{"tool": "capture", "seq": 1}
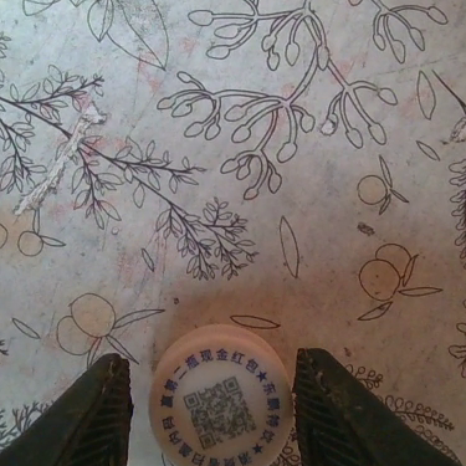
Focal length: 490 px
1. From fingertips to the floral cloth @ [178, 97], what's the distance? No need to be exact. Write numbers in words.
Six centimetres.
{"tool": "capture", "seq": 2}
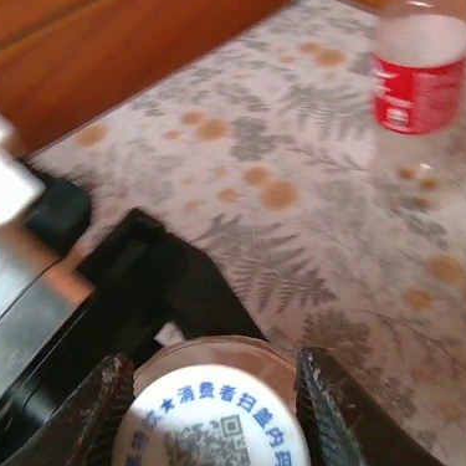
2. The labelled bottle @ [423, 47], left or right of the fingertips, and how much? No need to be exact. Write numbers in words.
Fifteen centimetres to the right.
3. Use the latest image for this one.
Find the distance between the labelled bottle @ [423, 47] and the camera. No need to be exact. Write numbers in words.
Thirty-four centimetres.
